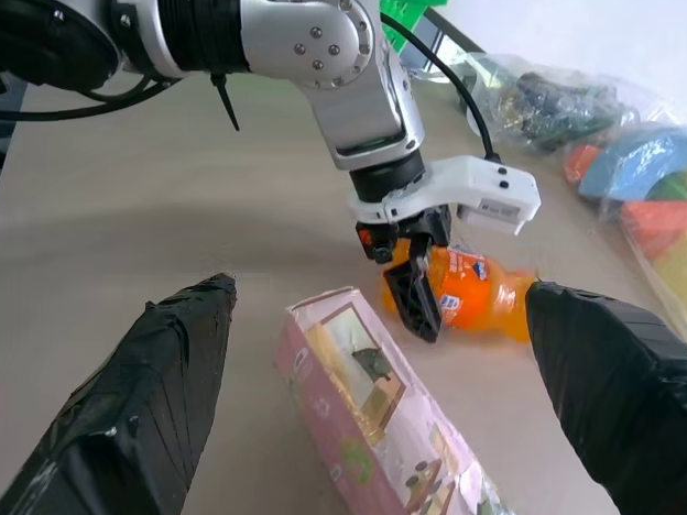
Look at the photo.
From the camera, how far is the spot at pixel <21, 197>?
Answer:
That's 12 in.
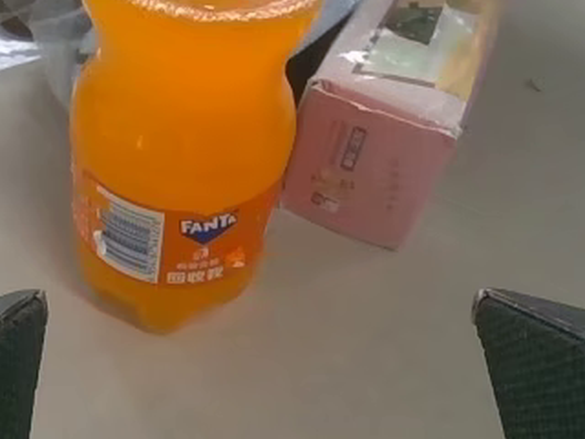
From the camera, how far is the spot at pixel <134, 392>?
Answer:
That's 8 in.
